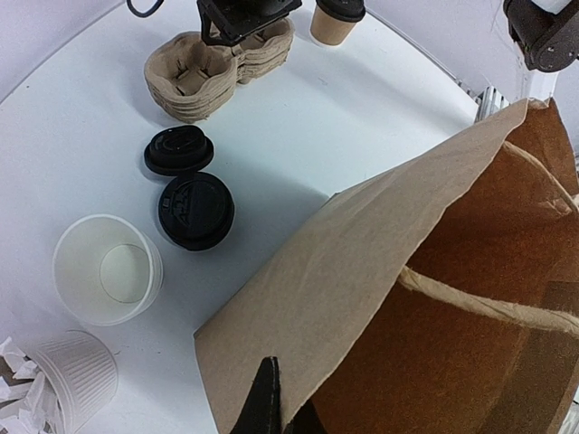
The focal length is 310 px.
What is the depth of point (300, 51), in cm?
49.4
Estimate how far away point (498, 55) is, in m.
0.506
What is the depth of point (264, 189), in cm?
41.0
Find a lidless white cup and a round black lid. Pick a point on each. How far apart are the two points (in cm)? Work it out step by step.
Lidless white cup: pixel (107, 266), depth: about 28.6 cm
Round black lid: pixel (195, 203), depth: about 34.5 cm
Offset across the image: about 10.8 cm
Depth offset = 34.5 - 28.6 = 5.9 cm
Distance = sqrt(offset across the image^2 + depth offset^2) = sqrt(10.8^2 + 5.9^2) = 12.3 cm
